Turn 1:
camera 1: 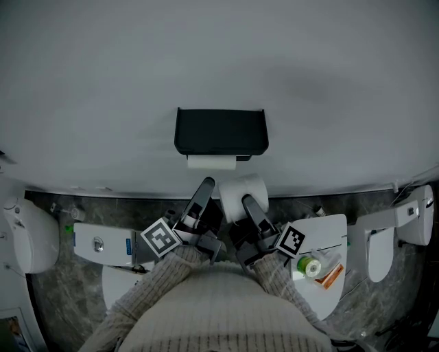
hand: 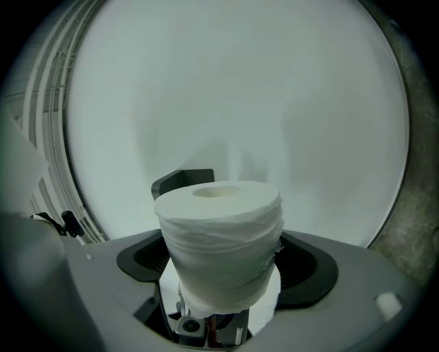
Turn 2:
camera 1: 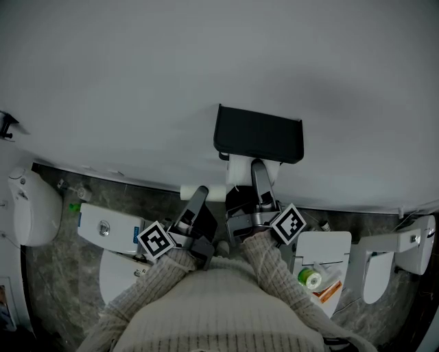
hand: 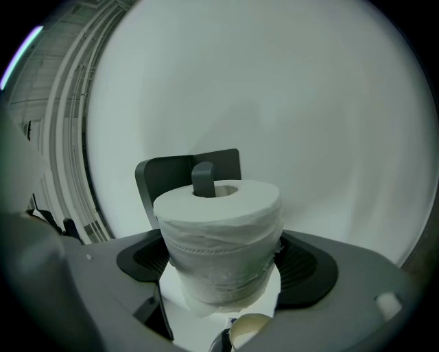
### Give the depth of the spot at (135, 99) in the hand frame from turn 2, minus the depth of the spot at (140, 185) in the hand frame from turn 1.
-11.0 centimeters

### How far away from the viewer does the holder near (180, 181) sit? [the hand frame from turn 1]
21.9 centimeters

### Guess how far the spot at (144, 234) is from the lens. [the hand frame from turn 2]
8.0 centimeters

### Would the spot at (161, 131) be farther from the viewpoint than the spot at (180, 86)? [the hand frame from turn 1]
yes

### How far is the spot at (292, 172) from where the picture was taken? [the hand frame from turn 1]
19.5 centimeters

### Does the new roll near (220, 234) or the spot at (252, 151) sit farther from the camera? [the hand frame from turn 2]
the spot at (252, 151)

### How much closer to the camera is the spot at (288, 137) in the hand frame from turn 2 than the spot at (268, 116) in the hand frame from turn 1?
4.7 centimeters

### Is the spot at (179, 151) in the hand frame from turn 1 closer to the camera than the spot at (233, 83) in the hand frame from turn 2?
no

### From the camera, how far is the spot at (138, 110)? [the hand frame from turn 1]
18.0 centimeters

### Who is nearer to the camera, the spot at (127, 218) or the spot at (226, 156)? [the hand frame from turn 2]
the spot at (226, 156)

